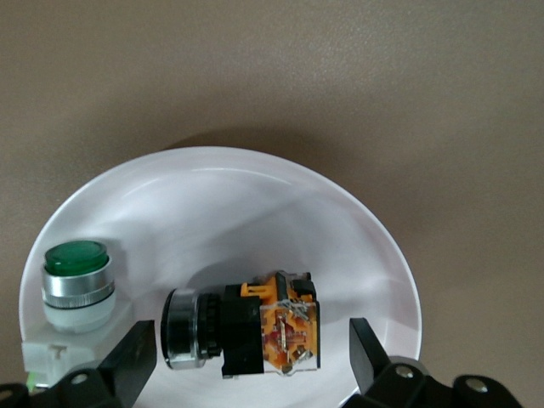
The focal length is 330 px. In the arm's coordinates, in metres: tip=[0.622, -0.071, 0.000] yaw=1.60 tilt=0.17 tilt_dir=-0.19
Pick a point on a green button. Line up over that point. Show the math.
Green button: at (77, 285)
Going straight down, the gripper lands at: (252, 325)
Error right in the picture ≈ -0.070 m
Error up in the picture ≈ 0.034 m
Picture right, in the arm's axes = (cos(yaw), sin(yaw)) = (cos(1.60), sin(1.60)) = (-0.029, 1.000)
Picture up, in the arm's axes = (-sin(yaw), cos(yaw)) = (-1.000, -0.029)
Move = error right × picture right + error up × picture up = -0.070 × (-0.029, 1.000) + 0.034 × (-1.000, -0.029) = (-0.032, -0.071) m
New position = tip + move = (0.622, -0.071) + (-0.032, -0.071) = (0.590, -0.142) m
Distance to move = √((-0.032)² + (-0.071)²) = 0.078 m
Lined up to begin with (within 0.02 m)? 0.078 ≥ 0.02, so no
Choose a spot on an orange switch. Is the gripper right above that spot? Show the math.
Orange switch: at (242, 334)
Going straight down, the gripper lands at: (252, 325)
Error right in the picture ≈ -0.003 m
Error up in the picture ≈ 0.009 m, after correcting for the viewing angle (in raw pixels, the point is below the landing spot)
Picture right, in the arm's axes = (cos(yaw), sin(yaw)) = (cos(1.60), sin(1.60)) = (-0.029, 1.000)
Picture up, in the arm's axes = (-sin(yaw), cos(yaw)) = (-1.000, -0.029)
Move = error right × picture right + error up × picture up = -0.003 × (-0.029, 1.000) + 0.009 × (-1.000, -0.029) = (-0.009, -0.003) m
New position = tip + move = (0.622, -0.071) + (-0.009, -0.003) = (0.613, -0.074) m
Distance to move = √((-0.009)² + (-0.003)²) = 0.009 m
Lined up (within 0.02 m)? 0.009 < 0.02, so yes
